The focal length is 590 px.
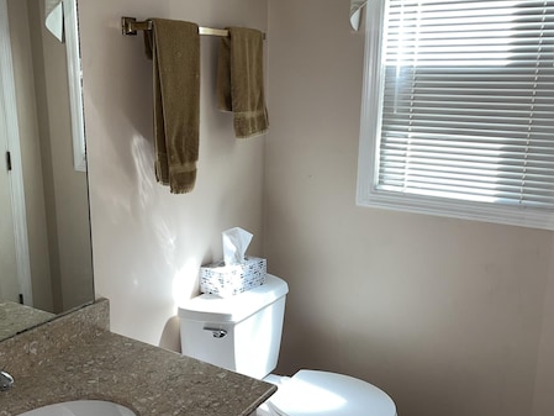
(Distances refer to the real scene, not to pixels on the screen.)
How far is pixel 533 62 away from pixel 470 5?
0.28m

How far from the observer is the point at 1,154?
4.53 feet

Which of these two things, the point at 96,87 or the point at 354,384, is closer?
the point at 96,87

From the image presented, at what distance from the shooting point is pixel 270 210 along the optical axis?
2515mm

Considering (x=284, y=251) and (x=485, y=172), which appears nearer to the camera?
(x=485, y=172)

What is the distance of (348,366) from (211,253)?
774 mm

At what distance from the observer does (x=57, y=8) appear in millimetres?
1479

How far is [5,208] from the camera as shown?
1.41m

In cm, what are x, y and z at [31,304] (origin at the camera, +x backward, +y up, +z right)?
(-149, -25, -63)

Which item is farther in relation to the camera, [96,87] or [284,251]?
[284,251]

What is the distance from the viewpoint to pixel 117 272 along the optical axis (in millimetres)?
1775

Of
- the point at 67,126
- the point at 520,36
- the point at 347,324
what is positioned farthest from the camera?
the point at 347,324

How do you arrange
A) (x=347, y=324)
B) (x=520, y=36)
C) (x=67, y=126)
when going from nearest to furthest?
(x=67, y=126) → (x=520, y=36) → (x=347, y=324)

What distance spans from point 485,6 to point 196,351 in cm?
151

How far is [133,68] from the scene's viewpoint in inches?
68.4

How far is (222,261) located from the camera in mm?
2254

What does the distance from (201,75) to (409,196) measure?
34.5 inches

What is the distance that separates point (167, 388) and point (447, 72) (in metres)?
1.43

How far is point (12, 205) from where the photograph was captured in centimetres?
142

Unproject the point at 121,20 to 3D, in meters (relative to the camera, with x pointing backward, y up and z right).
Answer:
(-1.66, 0.53, -0.44)

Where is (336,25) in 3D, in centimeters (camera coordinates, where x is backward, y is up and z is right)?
(-222, 68, 22)

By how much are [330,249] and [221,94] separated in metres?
0.79

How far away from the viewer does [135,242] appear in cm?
183
